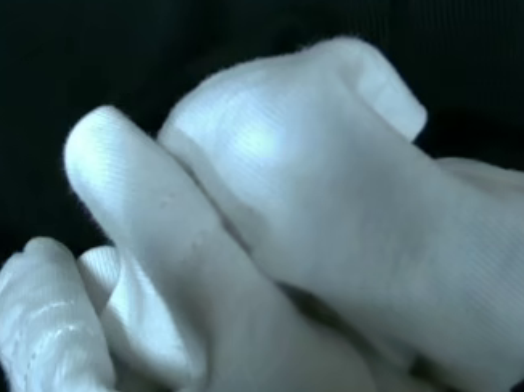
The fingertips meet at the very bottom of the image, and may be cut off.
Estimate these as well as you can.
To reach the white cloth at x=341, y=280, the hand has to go right.
